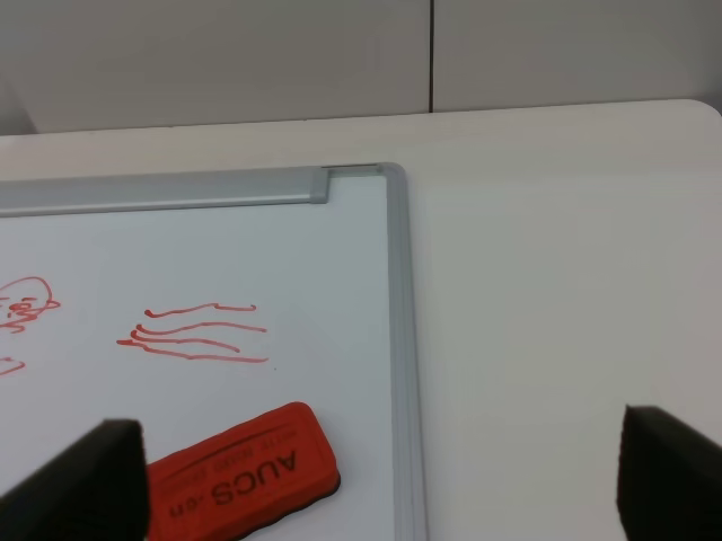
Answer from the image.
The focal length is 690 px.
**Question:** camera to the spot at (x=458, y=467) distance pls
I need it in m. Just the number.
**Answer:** 0.421

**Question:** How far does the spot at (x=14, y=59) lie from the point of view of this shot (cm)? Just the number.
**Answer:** 66.3

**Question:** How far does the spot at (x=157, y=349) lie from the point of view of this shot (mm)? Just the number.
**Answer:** 493

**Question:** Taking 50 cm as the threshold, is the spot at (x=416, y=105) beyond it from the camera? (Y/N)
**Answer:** Y

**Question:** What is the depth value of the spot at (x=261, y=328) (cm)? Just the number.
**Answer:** 50.2

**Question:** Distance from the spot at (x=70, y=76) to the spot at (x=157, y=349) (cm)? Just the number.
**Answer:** 33.8

